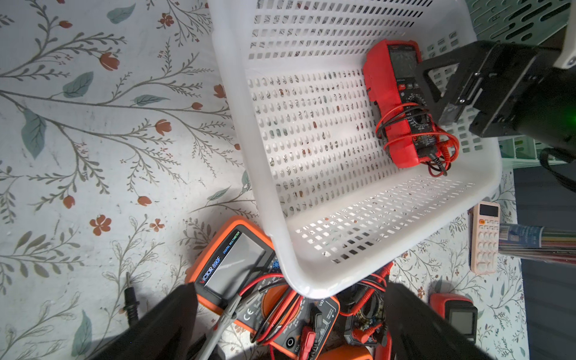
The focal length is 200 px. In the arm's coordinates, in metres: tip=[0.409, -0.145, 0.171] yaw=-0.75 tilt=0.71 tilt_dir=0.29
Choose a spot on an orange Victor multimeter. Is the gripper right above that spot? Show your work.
Orange Victor multimeter: pixel (236, 265)
Spot straight below the gripper: (241, 249)
Offset right in the image ≈ -0.005 m
Offset up in the image ≈ -0.014 m
Image right, in the arm's axes = (cos(yaw), sin(yaw)) = (cos(-0.75), sin(-0.75)) = (0.732, -0.682)
Image up, in the arm's axes = (-sin(yaw), cos(yaw)) = (0.682, 0.732)
Move = offset right × image right + offset up × image up = -0.005 × (0.732, -0.682) + (-0.014) × (0.682, 0.732) = (-0.013, -0.007) m
Goal = tip + move = (0.409, -0.145) + (-0.013, -0.007) = (0.396, -0.152) m
Distance to move = √((-0.013)² + (-0.007)²) = 0.015 m
Lined up (within 0.02 m)? 0.015 < 0.02, so yes
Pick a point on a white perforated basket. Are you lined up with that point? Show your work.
White perforated basket: pixel (312, 277)
Spot straight below the gripper: (241, 249)
Offset right in the image ≈ 0.044 m
Offset up in the image ≈ -0.014 m
Image right, in the arm's axes = (cos(yaw), sin(yaw)) = (cos(-0.75), sin(-0.75)) = (0.732, -0.682)
Image up, in the arm's axes = (-sin(yaw), cos(yaw)) = (0.682, 0.732)
Move = offset right × image right + offset up × image up = 0.044 × (0.732, -0.682) + (-0.014) × (0.682, 0.732) = (0.023, -0.040) m
Goal = tip + move = (0.409, -0.145) + (0.023, -0.040) = (0.432, -0.185) m
Distance to move = √(0.023² + (-0.040)²) = 0.046 m
Lined up (within 0.02 m)? 0.046 ≥ 0.02, so no
